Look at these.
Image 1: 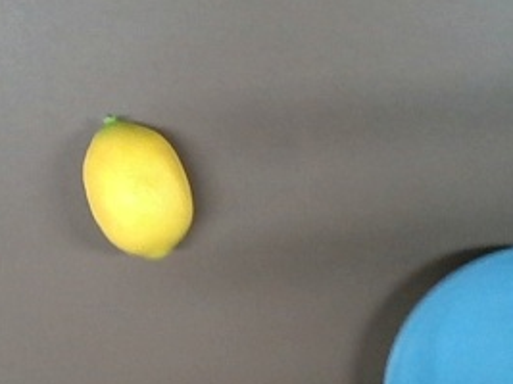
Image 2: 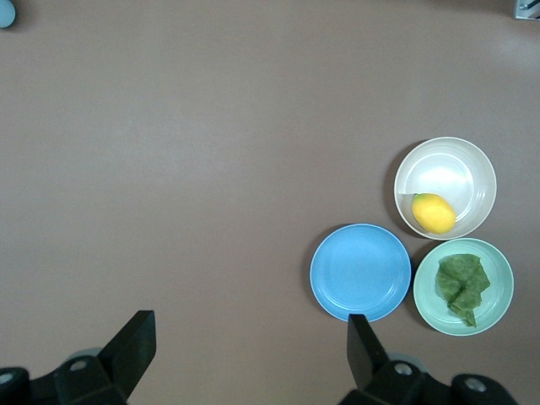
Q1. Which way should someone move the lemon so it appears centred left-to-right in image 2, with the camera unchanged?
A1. left

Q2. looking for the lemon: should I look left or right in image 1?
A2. left

